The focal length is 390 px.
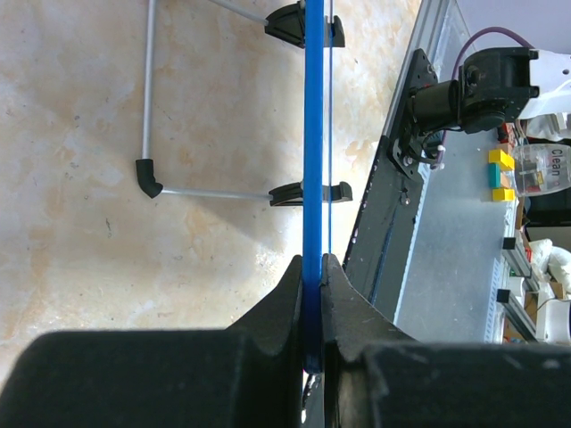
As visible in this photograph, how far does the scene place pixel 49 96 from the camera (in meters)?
0.225

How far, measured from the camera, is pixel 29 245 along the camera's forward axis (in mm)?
215

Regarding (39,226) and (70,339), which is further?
(39,226)

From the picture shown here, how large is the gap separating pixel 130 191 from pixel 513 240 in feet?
2.768

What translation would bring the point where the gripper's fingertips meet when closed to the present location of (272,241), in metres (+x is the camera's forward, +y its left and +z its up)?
(0.194, 0.022, -0.005)

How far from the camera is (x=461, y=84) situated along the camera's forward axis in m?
0.453

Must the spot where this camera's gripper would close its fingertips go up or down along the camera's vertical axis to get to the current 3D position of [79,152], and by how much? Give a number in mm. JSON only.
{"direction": "up", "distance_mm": 56}

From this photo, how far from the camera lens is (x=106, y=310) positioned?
0.242 m

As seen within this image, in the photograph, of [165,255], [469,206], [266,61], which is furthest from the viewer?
[469,206]

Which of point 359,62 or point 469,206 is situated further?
point 469,206

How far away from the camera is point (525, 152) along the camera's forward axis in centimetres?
86.2

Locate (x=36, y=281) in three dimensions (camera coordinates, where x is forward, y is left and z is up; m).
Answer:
(0.217, 0.134, -0.036)

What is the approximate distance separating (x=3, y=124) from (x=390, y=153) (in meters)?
0.393

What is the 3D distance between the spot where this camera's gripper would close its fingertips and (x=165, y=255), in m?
0.153

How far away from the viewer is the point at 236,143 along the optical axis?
0.318m

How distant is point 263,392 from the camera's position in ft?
0.129

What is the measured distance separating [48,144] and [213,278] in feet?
0.454

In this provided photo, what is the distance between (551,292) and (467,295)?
0.505 m

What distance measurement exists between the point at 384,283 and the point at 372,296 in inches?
1.15

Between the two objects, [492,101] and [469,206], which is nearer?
[492,101]

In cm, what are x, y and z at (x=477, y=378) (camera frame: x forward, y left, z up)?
(3.0, -1.6, -1.3)

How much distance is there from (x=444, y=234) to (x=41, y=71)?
56.1 cm

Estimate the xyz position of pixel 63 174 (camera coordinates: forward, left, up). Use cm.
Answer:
(22.8, 12.6, 2.3)

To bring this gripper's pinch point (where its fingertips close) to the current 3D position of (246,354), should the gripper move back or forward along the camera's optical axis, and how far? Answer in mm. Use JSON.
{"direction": "back", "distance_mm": 116}

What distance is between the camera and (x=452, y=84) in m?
0.471

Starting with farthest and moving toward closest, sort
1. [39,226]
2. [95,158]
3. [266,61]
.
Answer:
[266,61] → [95,158] → [39,226]

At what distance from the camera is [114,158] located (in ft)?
0.816
